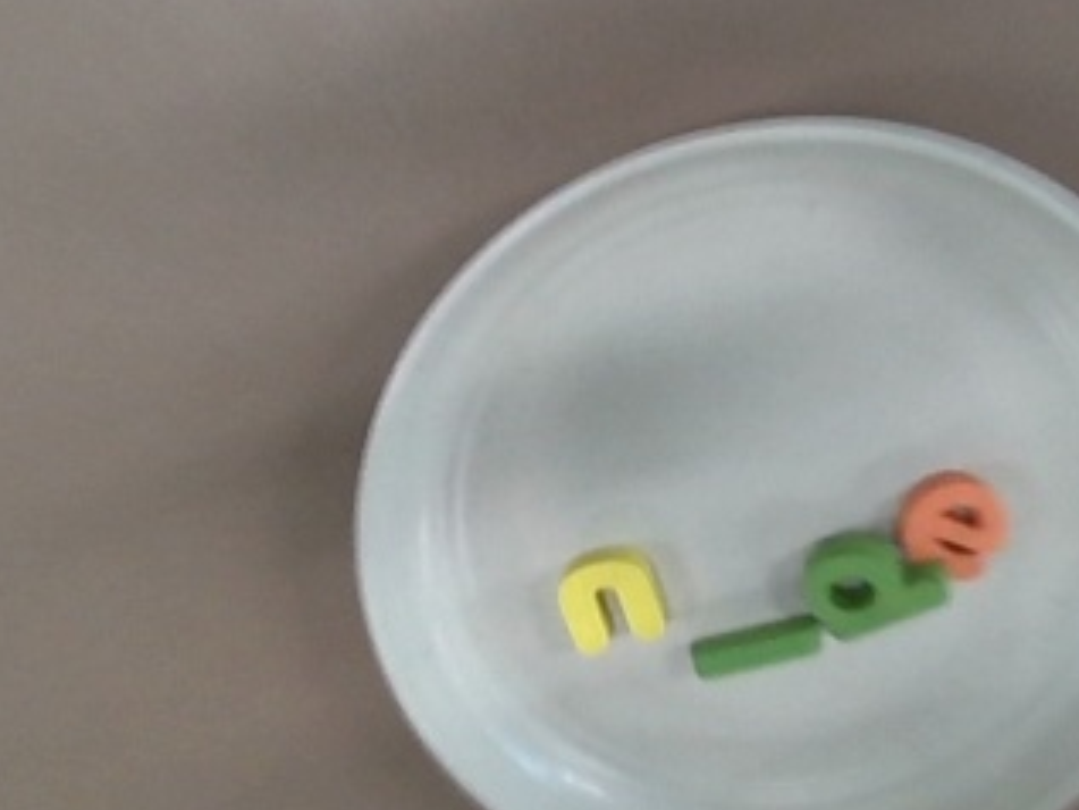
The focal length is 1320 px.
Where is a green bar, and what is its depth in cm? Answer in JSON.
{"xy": [770, 641], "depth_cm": 32.5}
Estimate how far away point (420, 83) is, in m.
0.29
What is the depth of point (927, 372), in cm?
30.9
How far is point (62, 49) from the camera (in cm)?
28.0
